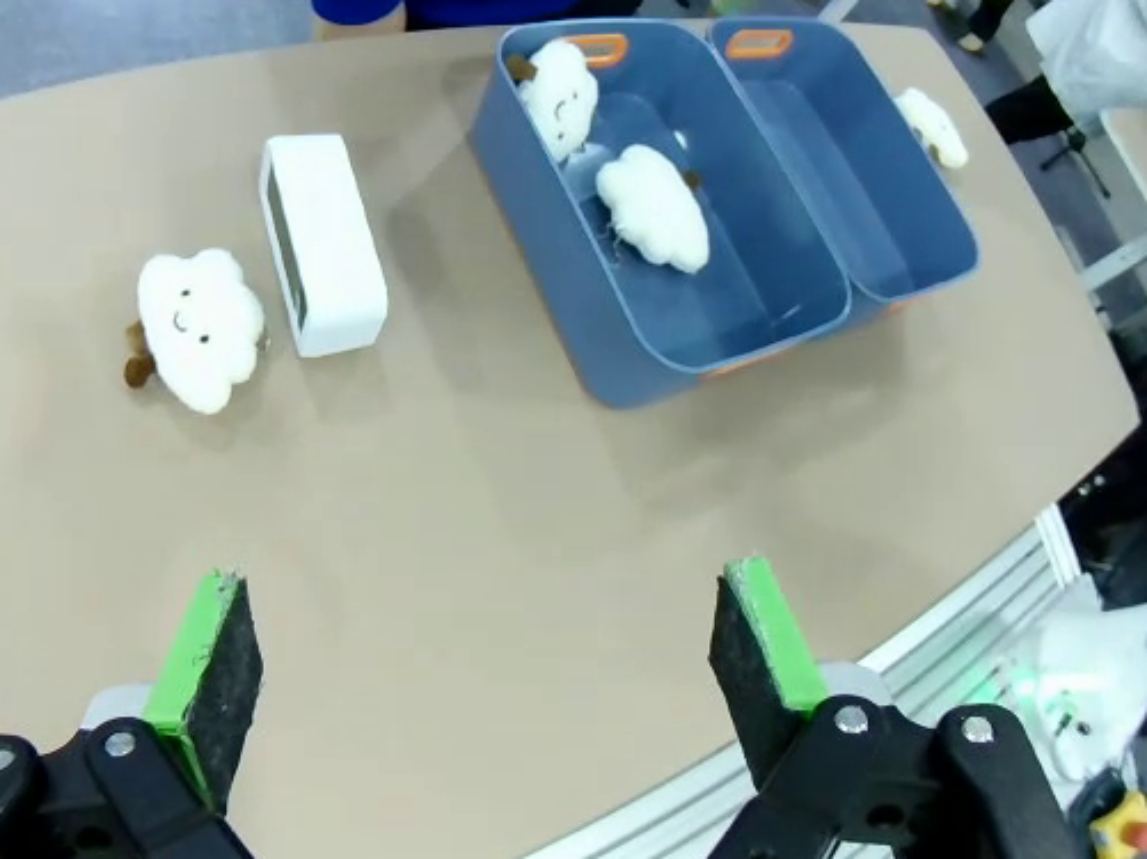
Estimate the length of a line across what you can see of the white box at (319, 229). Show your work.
Physical size ≈ 13.6 cm
Endpoints: (298, 136), (347, 348)
Size in the image = √((347 − 298)² + (348 − 136)²) = 218 px
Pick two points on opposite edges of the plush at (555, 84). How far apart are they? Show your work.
Physical size ≈ 7.8 cm
Endpoints: (540, 51), (583, 145)
Size in the image = √((583 − 540)² + (145 − 51)²) = 103 px
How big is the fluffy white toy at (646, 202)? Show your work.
Physical size ≈ 10.1 cm
Endpoints: (619, 158), (691, 273)
Size in the image = √((691 − 619)² + (273 − 158)²) = 136 px
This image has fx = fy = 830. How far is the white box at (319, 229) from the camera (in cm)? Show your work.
Depth = focal length × physical size ÷ size in the image = 830 × 13.6 ÷ 218 = 51.8 cm
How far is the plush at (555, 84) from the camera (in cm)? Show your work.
Depth = focal length × physical size ÷ size in the image = 830 × 7.8 ÷ 103 = 62.9 cm
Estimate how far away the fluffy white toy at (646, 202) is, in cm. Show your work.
Depth = focal length × physical size ÷ size in the image = 830 × 10.1 ÷ 136 = 61.6 cm
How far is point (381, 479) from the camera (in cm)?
50.4
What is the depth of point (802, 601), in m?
0.57
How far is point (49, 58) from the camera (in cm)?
151.5
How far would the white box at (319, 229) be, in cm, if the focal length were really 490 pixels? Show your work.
Depth = focal length × physical size ÷ size in the image = 490 × 13.6 ÷ 218 = 30.6 cm
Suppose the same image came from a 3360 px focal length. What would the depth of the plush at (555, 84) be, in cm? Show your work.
Depth = focal length × physical size ÷ size in the image = 3360 × 7.8 ÷ 103 = 254.4 cm
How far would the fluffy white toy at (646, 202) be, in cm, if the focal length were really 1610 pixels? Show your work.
Depth = focal length × physical size ÷ size in the image = 1610 × 10.1 ÷ 136 = 119.6 cm
